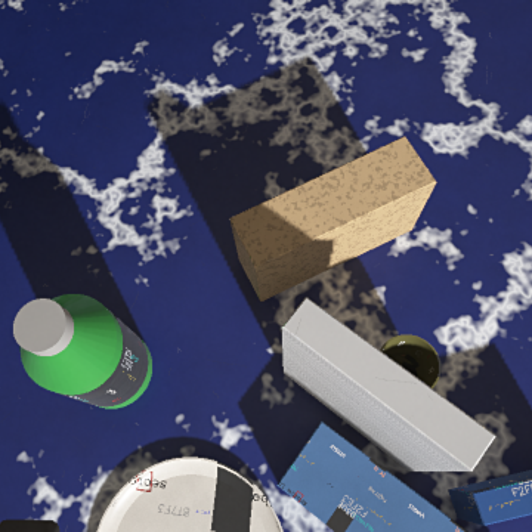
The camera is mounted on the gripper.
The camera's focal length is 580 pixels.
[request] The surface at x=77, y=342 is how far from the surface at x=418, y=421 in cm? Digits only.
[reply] 19
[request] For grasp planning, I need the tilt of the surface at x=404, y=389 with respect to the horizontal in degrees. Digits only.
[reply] 0
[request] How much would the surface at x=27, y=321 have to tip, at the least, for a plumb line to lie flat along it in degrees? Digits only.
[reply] 90
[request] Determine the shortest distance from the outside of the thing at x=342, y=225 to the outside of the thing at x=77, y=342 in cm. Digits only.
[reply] 10
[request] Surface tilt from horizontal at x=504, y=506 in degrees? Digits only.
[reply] 0
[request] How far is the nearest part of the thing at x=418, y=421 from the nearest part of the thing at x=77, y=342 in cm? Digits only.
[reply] 10
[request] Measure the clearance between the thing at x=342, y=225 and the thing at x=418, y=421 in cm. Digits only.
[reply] 5
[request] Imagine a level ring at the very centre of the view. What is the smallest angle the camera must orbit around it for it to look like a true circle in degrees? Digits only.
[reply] 19
